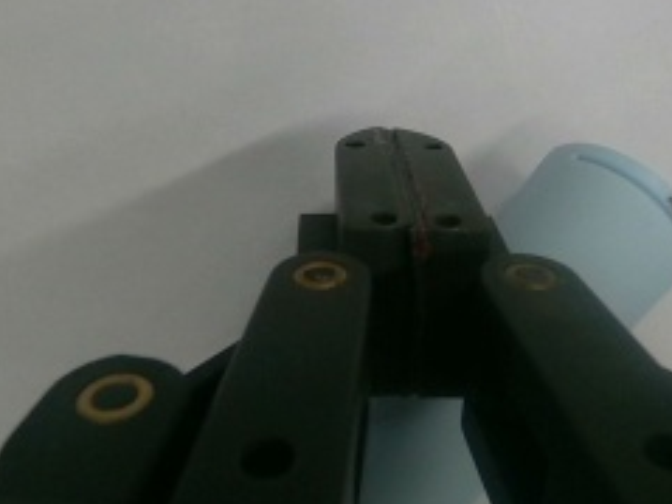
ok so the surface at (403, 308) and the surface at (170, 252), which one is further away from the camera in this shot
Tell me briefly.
The surface at (170, 252).
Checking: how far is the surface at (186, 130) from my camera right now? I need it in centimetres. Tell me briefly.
Approximately 11.0 cm.
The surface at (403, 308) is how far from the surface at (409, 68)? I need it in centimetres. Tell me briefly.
Best guess: 5.8 cm.
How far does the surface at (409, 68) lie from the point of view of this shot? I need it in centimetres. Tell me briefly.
Roughly 11.7 cm.
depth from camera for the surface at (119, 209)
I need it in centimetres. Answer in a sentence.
The camera is 10.9 cm from the surface at (119, 209).
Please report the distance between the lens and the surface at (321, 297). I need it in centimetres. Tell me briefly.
Maybe 6.9 cm.
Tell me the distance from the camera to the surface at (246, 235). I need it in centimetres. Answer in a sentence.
The depth is 11.2 cm.
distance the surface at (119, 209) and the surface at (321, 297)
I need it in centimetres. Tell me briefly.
Around 5.6 cm, point to point.
